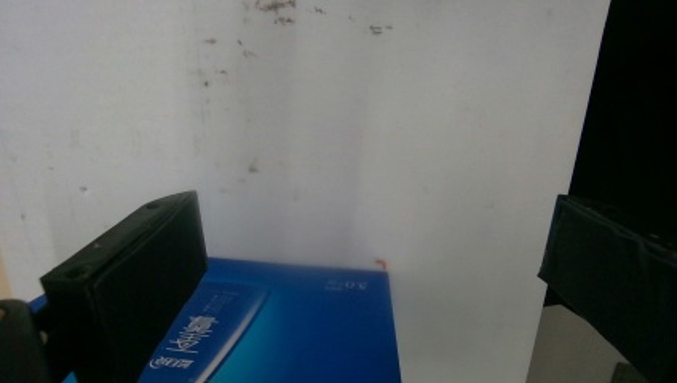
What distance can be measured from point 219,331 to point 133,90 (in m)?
0.202

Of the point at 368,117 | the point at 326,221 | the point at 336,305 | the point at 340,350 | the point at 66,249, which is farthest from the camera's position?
the point at 66,249

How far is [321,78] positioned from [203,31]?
0.318 ft

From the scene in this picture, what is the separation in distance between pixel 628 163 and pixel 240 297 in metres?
0.424

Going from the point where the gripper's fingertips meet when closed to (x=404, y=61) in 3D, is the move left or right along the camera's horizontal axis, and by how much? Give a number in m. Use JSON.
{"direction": "right", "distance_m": 0.040}

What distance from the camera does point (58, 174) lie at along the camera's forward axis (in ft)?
0.991

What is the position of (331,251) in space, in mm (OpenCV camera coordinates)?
(-7, 52, 305)

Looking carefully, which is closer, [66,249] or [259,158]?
[259,158]

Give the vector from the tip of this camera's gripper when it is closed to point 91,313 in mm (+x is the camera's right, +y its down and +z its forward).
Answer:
(-52, 13, -55)

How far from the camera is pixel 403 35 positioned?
0.256 metres

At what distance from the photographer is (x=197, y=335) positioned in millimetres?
211

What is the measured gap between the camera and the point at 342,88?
26.8cm

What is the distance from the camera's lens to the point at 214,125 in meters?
0.282

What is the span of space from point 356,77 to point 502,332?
0.261 m

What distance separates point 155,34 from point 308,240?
0.204 m

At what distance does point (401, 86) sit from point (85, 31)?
0.250m

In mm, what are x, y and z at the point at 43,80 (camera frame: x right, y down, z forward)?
(-241, -91, 281)

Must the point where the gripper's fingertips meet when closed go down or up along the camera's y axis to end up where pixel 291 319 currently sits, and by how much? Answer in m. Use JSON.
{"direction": "down", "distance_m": 0.078}

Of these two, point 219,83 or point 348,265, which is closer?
point 219,83

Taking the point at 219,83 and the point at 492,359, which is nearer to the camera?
the point at 219,83

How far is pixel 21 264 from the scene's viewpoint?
1.079ft

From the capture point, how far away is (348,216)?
29.5 cm

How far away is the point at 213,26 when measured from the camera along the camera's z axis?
26.2cm

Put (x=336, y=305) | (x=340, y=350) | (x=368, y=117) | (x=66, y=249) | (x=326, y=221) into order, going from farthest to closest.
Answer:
(x=66, y=249) > (x=326, y=221) > (x=368, y=117) > (x=336, y=305) > (x=340, y=350)

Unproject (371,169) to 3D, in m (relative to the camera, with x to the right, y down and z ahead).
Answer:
(0.026, -0.018, 0.283)

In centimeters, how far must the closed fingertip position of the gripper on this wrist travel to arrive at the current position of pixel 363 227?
18.5

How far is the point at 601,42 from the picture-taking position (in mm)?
249
